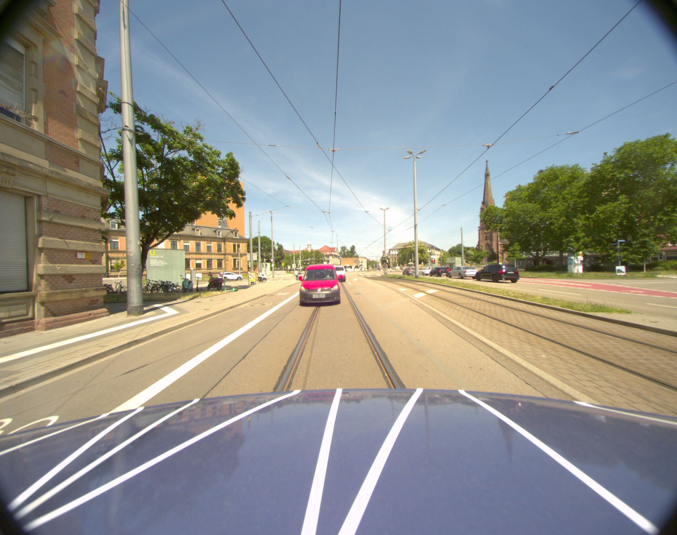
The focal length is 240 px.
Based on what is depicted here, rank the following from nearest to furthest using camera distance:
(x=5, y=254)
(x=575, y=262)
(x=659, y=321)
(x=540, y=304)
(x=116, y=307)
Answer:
(x=5, y=254)
(x=659, y=321)
(x=540, y=304)
(x=116, y=307)
(x=575, y=262)

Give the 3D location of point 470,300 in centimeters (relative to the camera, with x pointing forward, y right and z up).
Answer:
(1115, 613, -142)

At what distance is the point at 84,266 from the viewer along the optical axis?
6.97 meters

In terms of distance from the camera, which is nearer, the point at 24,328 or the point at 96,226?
the point at 24,328

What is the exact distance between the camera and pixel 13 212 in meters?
5.64

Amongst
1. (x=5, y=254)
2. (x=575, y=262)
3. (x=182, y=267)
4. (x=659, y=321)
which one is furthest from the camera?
(x=575, y=262)

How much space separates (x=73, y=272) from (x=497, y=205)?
223 ft

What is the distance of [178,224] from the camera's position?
49.1 ft

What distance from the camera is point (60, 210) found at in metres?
6.38

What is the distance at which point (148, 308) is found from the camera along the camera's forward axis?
35.0 feet

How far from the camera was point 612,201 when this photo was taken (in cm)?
3482

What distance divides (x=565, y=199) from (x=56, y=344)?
59374 mm

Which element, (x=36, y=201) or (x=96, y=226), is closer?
(x=36, y=201)

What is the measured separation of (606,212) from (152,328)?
5015cm

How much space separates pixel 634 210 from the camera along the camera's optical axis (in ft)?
108

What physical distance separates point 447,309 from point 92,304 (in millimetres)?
11639

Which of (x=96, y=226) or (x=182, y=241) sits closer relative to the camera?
(x=96, y=226)

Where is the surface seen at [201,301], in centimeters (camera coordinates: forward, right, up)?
(1297, -756, -172)

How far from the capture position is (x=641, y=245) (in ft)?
98.7

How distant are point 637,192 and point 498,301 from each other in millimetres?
43567

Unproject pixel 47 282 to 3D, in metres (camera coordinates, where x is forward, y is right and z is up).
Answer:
(6.05, -7.45, -0.31)

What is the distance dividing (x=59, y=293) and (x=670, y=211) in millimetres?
56719

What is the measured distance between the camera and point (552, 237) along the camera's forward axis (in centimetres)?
4039
